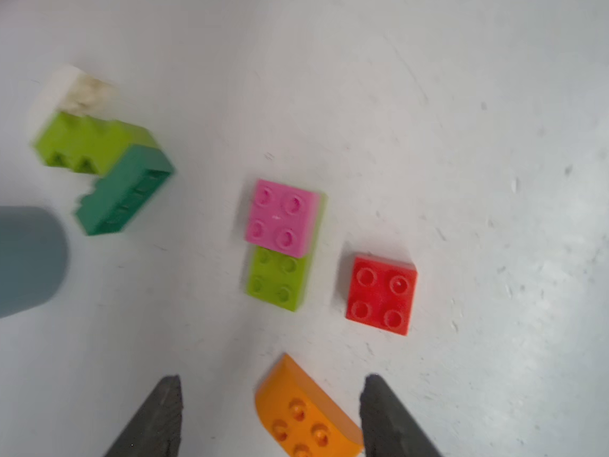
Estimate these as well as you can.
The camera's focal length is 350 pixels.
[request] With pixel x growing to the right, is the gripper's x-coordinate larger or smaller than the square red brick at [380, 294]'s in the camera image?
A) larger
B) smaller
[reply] B)
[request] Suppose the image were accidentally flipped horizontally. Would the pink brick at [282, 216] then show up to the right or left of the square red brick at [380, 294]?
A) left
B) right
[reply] B)
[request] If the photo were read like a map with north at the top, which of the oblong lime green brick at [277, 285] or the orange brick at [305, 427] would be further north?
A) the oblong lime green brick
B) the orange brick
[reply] A)
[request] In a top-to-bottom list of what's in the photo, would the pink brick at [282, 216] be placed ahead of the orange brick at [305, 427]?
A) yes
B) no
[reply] A)
